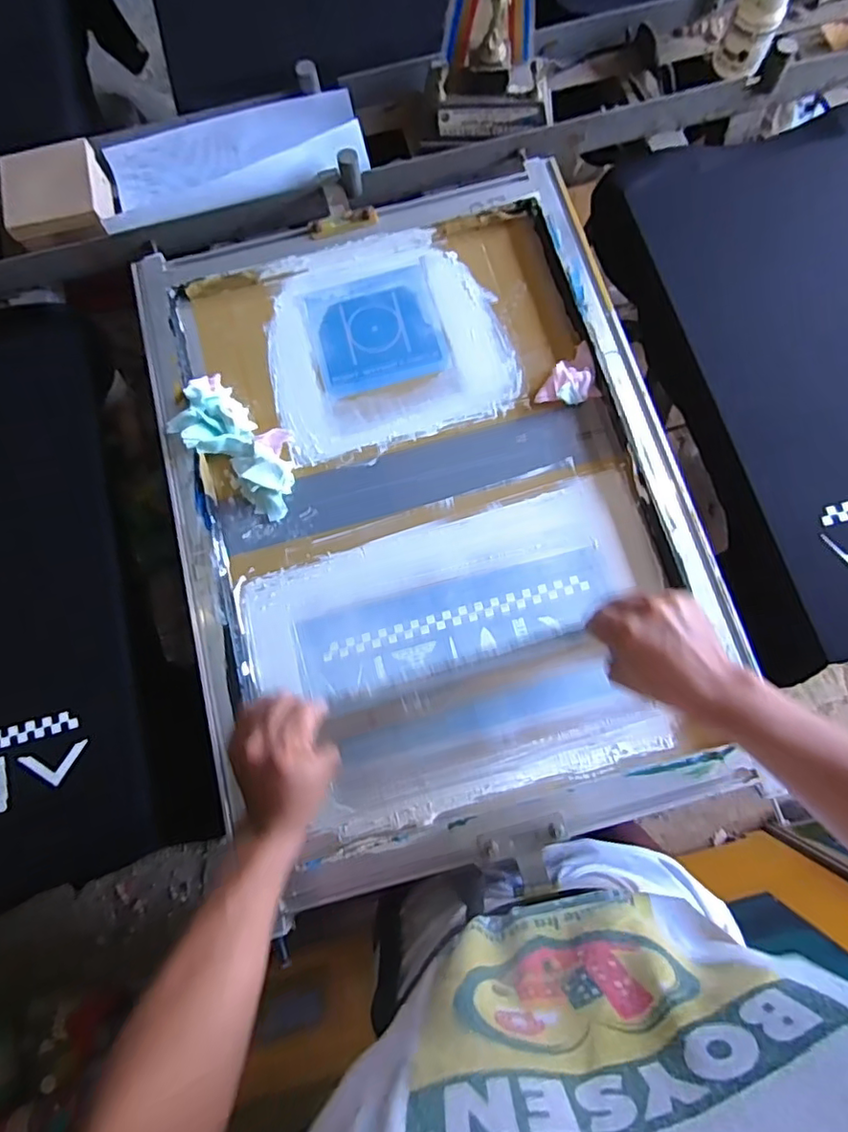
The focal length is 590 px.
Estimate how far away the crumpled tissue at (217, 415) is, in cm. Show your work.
Endpoints: (166, 426), (257, 426)
True size ≈ 10.1 cm
Size in pixels = 257 − 166 = 91 px
Distance from the camera = focal length × true size / size in pixels = 590 × 10.1 / 91 = 65.5 cm
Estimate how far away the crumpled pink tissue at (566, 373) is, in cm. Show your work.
Endpoints: (535, 404), (591, 355)
True size ≈ 8.4 cm
Size in pixels = √((591 − 535)² + (404 − 355)²) = 74 px
Distance from the camera = focal length × true size / size in pixels = 590 × 8.4 / 74 = 67.0 cm
